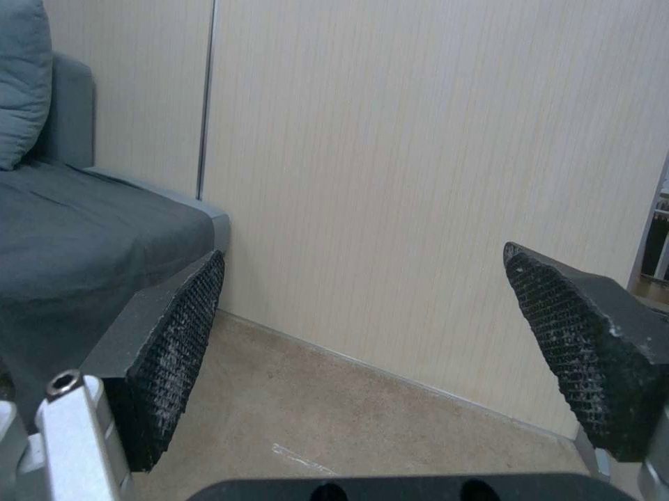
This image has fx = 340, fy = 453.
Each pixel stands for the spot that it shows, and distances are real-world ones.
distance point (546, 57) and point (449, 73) 22.5 cm
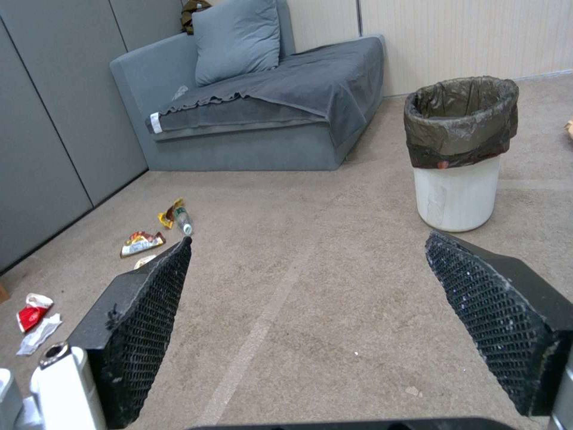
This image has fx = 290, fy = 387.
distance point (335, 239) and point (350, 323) 26.2 cm
